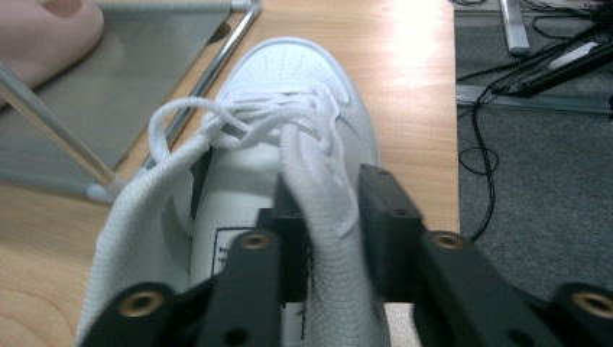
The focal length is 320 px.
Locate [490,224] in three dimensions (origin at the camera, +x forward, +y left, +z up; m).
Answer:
(0.835, -0.495, -0.140)

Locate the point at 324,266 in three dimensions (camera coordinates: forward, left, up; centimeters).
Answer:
(7.7, -0.5, -2.3)

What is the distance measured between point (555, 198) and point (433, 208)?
0.90 m

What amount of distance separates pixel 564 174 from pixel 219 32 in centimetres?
101.4

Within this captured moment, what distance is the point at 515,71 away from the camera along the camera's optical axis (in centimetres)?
112.7

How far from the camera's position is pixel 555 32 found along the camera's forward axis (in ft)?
4.07

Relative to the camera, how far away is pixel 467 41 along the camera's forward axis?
129.2 cm

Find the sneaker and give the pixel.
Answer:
[288, 94]

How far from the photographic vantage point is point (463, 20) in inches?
54.11

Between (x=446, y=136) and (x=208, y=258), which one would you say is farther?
(x=446, y=136)

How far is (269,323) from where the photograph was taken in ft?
0.16

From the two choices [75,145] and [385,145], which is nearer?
[75,145]

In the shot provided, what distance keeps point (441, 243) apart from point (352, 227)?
2.3 centimetres

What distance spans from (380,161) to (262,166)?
0.383ft

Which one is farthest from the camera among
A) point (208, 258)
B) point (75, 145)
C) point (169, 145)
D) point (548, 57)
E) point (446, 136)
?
point (548, 57)

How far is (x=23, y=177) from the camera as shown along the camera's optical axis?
0.23m

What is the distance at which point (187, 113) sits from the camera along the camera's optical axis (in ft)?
0.84

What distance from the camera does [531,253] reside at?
2.554 ft
